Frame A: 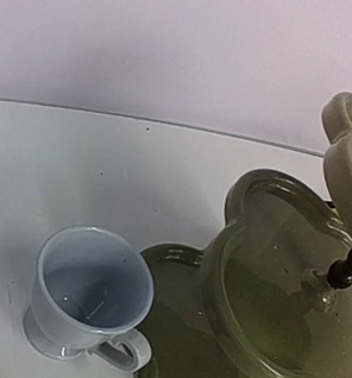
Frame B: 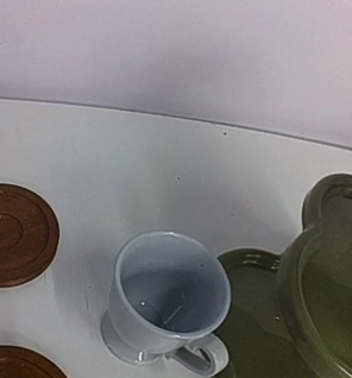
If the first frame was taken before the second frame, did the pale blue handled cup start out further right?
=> no
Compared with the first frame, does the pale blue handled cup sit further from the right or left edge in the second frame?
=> left
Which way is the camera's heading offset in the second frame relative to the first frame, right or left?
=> left
